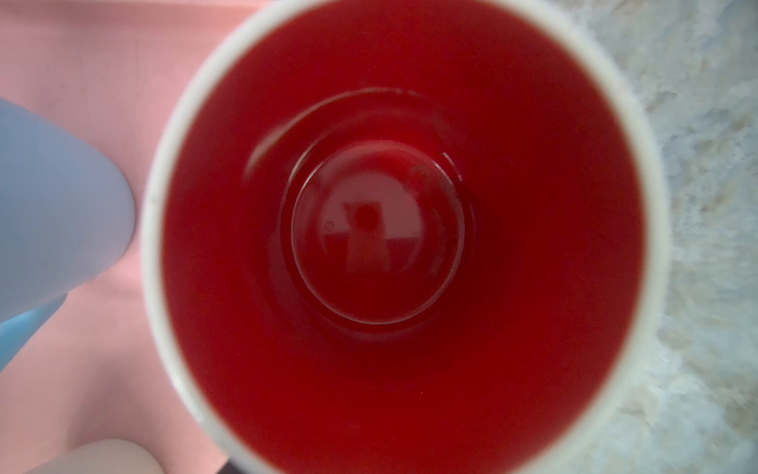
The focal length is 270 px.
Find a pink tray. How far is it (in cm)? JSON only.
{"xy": [98, 63], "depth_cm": 12.4}
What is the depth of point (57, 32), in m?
0.123
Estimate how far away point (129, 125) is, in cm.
12.6
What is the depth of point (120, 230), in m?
0.119
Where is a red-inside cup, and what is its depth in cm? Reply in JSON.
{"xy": [406, 226], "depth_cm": 11.6}
